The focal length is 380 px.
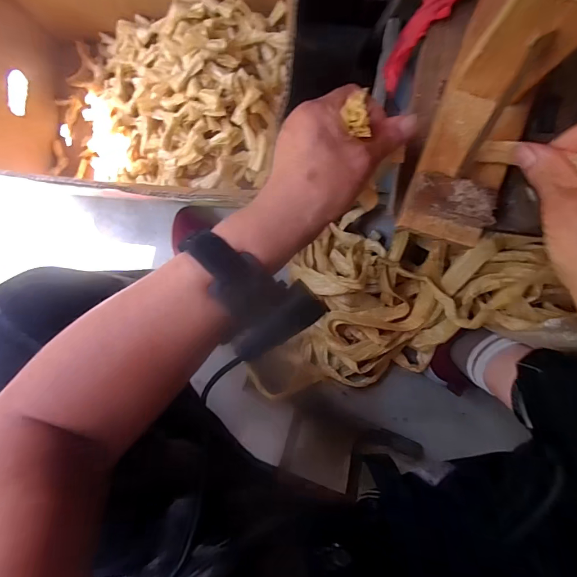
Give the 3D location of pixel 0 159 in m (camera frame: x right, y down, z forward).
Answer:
(-0.454, -0.203, 0.550)

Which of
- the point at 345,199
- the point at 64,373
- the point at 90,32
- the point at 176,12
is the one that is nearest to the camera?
the point at 64,373

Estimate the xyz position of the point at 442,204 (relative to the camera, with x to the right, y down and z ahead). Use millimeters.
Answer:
(112, -62, 292)

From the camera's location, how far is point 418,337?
0.625 meters

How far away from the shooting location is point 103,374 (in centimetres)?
20.7

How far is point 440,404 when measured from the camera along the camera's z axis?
0.720 metres

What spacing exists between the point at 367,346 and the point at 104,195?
0.551 meters

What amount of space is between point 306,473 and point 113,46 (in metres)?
0.802

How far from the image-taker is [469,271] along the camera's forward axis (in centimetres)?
56.5

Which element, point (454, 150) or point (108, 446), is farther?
point (454, 150)

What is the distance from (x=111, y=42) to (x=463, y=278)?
690 millimetres

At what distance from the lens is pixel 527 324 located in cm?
50.4

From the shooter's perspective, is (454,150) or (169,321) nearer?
(169,321)

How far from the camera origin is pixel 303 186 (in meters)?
0.237

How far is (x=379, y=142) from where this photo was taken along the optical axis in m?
0.258

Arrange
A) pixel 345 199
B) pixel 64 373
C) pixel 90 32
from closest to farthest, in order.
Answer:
pixel 64 373, pixel 345 199, pixel 90 32

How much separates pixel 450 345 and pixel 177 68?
0.554 metres

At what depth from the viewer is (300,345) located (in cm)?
67.9

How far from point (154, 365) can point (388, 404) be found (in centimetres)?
56.5

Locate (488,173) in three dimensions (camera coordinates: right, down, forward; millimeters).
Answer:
(148, -86, 300)

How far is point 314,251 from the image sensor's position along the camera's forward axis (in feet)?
2.094

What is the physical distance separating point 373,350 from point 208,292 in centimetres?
47.0
